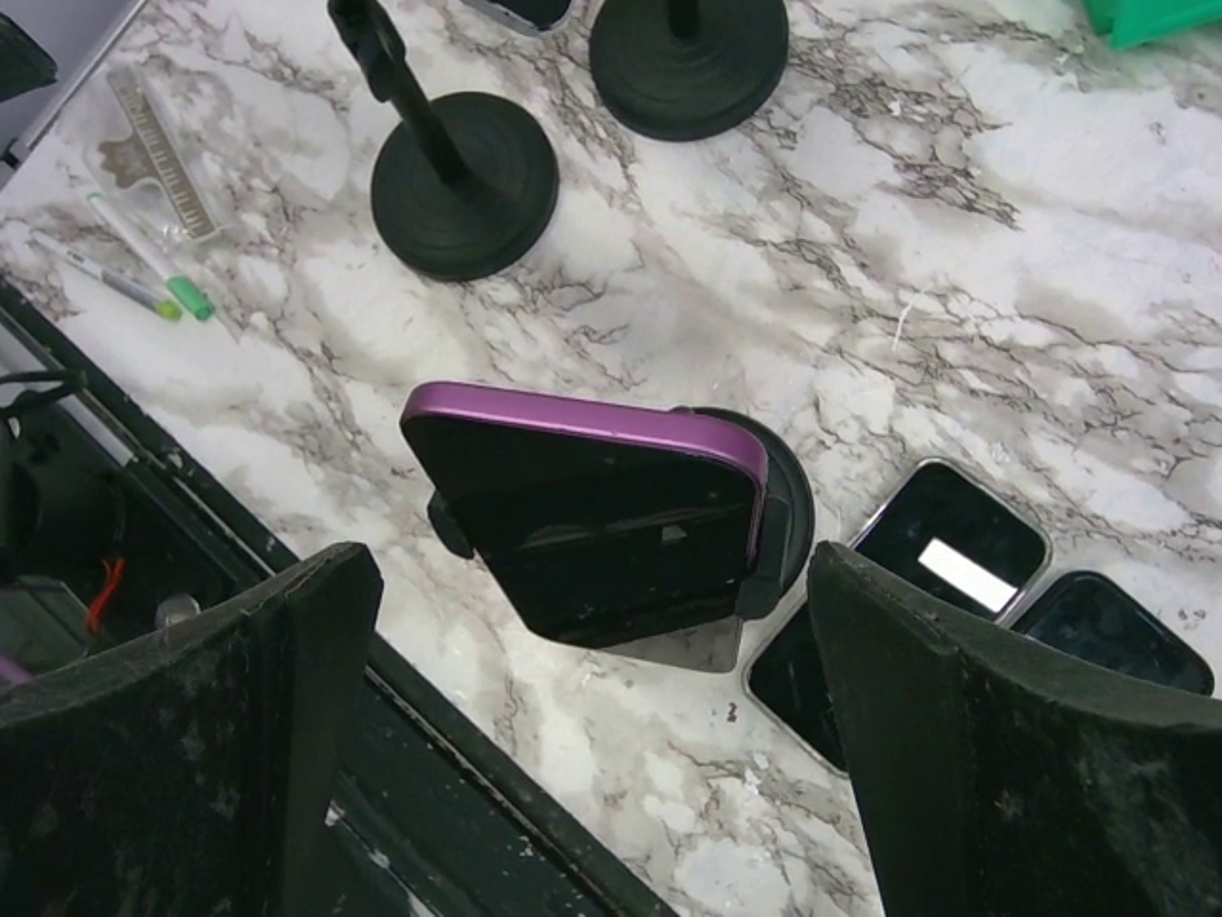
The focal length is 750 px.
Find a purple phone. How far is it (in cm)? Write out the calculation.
Pixel: (608, 514)
Opposite edges: (446, 505), (753, 544)
Size in pixels = √((753 - 446)² + (544 - 505)²) = 309 px
True size ≈ 6.8 cm
Distance = focal length × true size / size in pixels = 750 × 6.8 / 309 = 16.5 cm
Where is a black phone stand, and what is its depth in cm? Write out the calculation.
Pixel: (680, 67)
Opposite edges: (592, 70), (783, 70)
Size in pixels = 783 - 592 = 191 px
True size ≈ 10.6 cm
Distance = focal length × true size / size in pixels = 750 × 10.6 / 191 = 41.6 cm
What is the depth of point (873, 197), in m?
0.40
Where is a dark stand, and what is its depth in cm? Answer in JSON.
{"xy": [464, 186], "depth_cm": 41.8}
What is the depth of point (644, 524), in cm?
15.5
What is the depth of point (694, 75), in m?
0.40
